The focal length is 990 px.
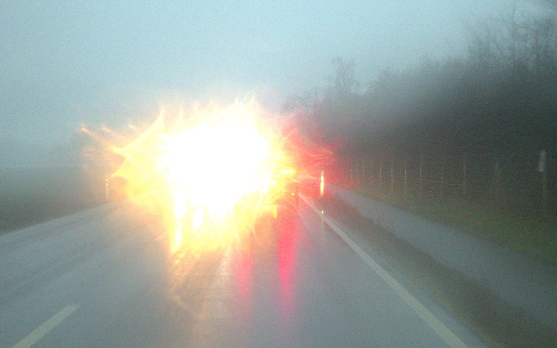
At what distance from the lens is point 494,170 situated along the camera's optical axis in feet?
121

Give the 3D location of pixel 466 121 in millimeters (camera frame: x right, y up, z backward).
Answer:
(7600, 1941, -39695)

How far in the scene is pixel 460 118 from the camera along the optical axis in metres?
39.9

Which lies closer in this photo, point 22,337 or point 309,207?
point 22,337

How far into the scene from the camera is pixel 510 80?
956 inches

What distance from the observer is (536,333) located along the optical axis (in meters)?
8.96

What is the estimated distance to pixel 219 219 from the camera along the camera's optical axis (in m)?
25.4

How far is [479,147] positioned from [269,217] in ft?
47.2

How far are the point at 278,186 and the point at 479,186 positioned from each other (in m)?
14.2

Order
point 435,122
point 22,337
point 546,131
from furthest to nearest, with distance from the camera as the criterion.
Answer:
point 435,122 > point 546,131 > point 22,337

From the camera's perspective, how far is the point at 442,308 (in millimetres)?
10505

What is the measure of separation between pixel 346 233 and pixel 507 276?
5991 millimetres

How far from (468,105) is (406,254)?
2573cm

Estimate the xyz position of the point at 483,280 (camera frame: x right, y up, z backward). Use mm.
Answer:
(2676, -1408, -12846)

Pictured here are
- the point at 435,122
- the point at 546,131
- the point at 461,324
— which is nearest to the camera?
the point at 461,324

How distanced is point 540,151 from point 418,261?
10.7 metres

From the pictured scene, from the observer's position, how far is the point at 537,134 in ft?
80.7

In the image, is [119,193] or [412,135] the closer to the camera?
[119,193]

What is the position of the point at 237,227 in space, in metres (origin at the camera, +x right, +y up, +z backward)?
(-0.99, -1.45, -25.38)

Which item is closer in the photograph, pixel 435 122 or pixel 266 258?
pixel 266 258

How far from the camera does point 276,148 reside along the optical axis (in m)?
25.6

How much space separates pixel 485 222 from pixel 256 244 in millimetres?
5981

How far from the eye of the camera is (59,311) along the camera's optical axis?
8926mm
